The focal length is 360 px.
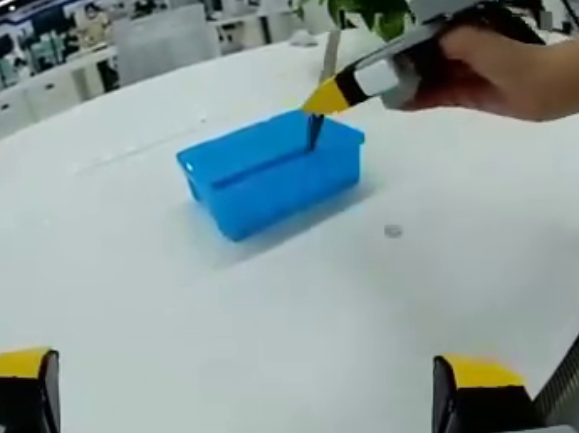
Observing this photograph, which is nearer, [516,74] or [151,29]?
[516,74]

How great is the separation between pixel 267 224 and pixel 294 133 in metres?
0.153

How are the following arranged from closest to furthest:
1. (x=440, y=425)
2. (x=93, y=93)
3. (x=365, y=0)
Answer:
(x=440, y=425)
(x=365, y=0)
(x=93, y=93)

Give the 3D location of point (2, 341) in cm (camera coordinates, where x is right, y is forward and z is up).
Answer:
(-26.0, 23.5, -12.6)

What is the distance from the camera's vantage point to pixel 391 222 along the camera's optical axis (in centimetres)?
32.1

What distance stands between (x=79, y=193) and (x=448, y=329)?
481 mm

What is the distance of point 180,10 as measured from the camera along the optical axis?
1418 millimetres

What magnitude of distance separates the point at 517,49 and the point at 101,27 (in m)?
5.257

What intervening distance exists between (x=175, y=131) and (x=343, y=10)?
466 millimetres

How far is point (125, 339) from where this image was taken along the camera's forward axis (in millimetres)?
243

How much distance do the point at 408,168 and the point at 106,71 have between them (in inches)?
136.67

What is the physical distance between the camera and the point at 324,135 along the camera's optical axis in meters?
0.408

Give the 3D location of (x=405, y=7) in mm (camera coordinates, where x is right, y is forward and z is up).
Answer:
(247, 600, 411)

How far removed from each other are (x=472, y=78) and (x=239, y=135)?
263 millimetres

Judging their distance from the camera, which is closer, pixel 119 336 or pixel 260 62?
pixel 119 336

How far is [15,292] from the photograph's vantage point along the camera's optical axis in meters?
0.288

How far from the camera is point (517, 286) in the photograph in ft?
0.773

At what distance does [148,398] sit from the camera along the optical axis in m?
0.202

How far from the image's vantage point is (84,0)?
11.862 feet

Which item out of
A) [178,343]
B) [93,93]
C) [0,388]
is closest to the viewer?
[0,388]

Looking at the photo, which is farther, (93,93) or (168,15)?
(93,93)

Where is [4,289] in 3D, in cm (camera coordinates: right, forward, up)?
(-30.9, 29.2, -9.0)

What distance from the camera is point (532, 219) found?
0.289m
